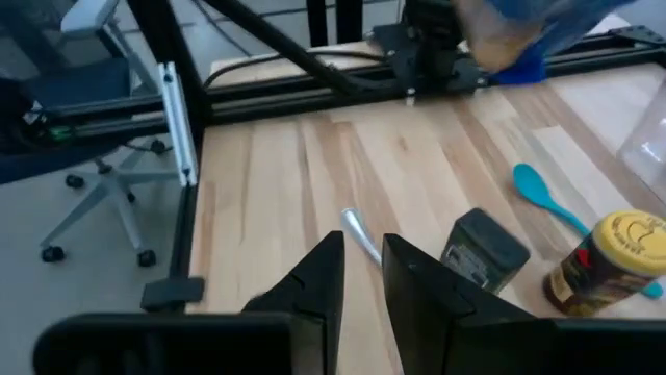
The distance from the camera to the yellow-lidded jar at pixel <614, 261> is 239 millimetres.
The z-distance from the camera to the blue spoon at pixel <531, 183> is 394 millimetres.
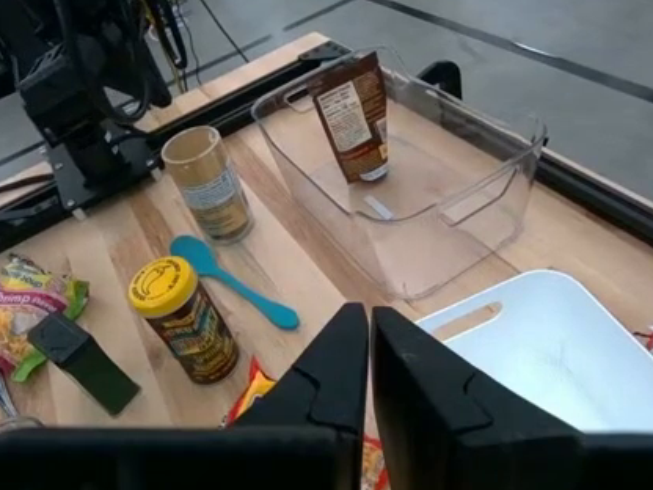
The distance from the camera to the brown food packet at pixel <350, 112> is 523 millimetres.
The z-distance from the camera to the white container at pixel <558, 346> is 362 millimetres.
